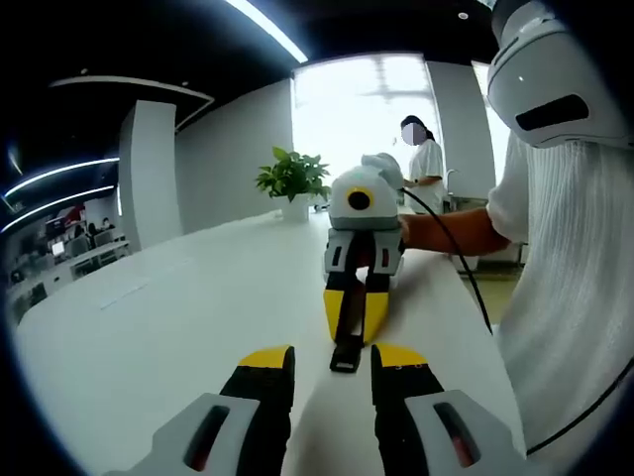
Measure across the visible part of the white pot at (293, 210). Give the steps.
Real span ≈ 13.2 cm
Opposite edges: (279, 207), (308, 207)
Apparent span = 308 - 279 = 29 px
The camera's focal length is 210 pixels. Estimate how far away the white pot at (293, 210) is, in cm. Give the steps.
Distance = focal length × real span / apparent span = 210 × 13.2 / 29 = 95.6 cm
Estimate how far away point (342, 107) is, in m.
2.09
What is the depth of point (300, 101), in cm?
221.7
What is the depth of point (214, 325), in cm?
19.3
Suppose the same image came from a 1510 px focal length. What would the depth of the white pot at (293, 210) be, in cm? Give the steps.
Distance = focal length × real span / apparent span = 1510 × 13.2 / 29 = 687.3 cm
